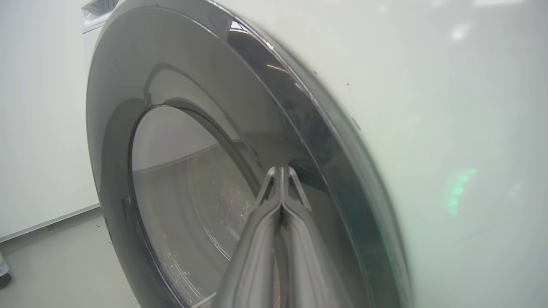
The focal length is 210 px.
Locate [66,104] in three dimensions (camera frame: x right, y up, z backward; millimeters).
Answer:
(-724, 168, -714)

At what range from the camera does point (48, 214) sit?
0.750m

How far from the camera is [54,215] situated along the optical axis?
30.21 inches

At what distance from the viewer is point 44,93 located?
67.4 cm

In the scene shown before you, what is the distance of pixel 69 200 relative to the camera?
789 millimetres

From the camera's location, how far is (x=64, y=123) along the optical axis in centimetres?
72.7

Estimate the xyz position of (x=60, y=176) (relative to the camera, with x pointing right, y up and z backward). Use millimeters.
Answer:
(-784, -91, -748)

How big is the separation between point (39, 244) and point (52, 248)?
0.061 m

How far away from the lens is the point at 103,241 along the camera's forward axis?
29.01 inches

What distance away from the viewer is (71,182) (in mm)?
775

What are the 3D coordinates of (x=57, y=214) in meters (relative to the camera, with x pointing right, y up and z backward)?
(-0.830, -0.242, -0.775)

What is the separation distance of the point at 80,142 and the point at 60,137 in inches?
2.40

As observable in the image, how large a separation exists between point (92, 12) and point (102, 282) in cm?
69.5

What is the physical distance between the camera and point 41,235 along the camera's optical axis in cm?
71.9

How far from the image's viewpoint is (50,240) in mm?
702
